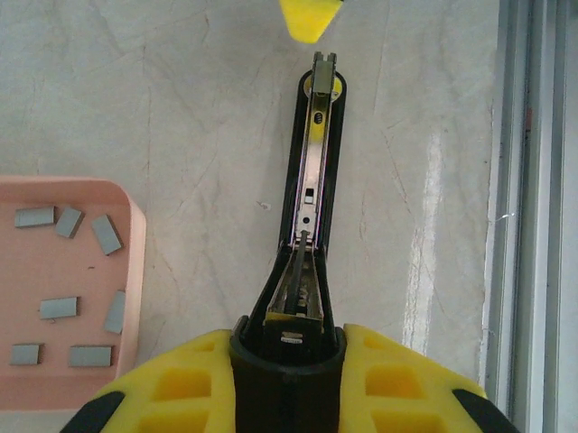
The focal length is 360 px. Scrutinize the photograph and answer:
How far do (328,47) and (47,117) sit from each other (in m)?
0.223

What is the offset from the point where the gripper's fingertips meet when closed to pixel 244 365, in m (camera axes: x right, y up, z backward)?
(-0.009, 0.005, 0.022)

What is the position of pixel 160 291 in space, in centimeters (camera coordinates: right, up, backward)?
(-8.5, -5.1, -24.3)

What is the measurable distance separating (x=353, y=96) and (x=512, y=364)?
223 mm

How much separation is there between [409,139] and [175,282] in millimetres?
201

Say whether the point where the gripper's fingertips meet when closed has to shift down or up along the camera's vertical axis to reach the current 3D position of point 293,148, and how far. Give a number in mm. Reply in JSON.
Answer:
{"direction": "up", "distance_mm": 85}

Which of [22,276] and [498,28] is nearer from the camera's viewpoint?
[22,276]

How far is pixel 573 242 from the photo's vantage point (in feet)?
0.844

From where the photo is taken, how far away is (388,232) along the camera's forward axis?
255 mm

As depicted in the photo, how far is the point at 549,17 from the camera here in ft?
0.961

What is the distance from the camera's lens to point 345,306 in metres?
0.245

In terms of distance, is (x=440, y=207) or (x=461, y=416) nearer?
(x=461, y=416)

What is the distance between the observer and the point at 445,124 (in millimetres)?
272

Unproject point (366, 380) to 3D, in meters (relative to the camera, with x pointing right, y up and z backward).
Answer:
(0.016, -0.031, -0.068)

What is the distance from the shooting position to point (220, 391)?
0.205 ft

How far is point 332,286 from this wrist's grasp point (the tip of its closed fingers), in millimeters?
158

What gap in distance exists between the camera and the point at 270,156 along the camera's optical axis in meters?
0.263

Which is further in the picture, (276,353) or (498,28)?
(498,28)

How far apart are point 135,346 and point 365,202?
0.612 feet

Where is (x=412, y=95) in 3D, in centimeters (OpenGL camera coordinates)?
(10.0, 9.6, -27.6)

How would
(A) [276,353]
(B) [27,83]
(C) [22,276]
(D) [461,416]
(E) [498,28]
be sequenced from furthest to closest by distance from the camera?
(E) [498,28]
(B) [27,83]
(C) [22,276]
(A) [276,353]
(D) [461,416]

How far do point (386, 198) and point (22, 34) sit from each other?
1.019 feet

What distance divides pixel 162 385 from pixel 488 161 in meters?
0.279

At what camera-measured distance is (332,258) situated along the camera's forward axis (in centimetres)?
25.0

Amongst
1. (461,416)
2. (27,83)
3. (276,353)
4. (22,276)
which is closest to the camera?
(461,416)

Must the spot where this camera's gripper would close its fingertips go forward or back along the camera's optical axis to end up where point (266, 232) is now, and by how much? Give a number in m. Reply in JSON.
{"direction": "forward", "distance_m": 0.160}

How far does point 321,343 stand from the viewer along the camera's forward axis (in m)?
0.080
